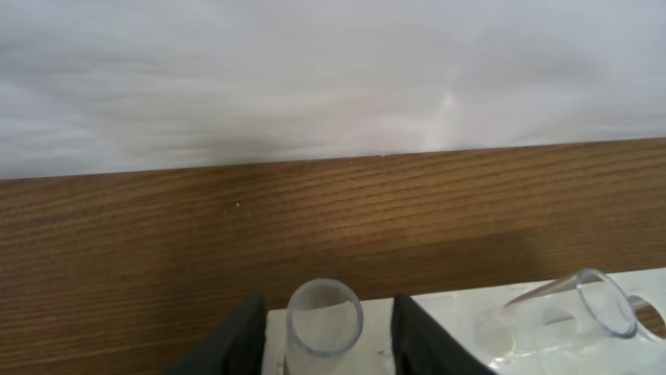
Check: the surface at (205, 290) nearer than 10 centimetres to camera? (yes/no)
No
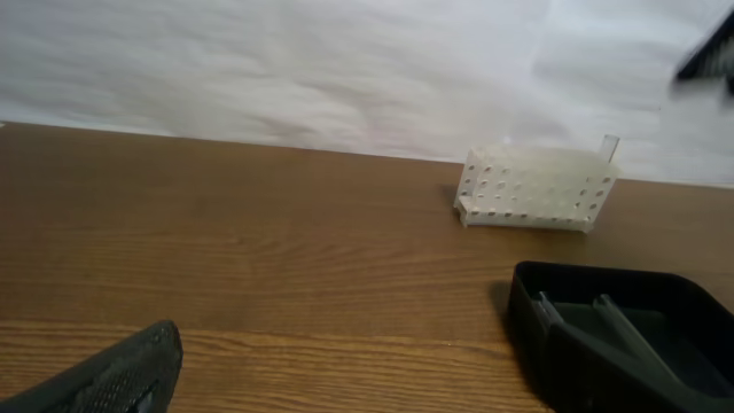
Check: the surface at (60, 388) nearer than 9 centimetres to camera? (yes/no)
Yes
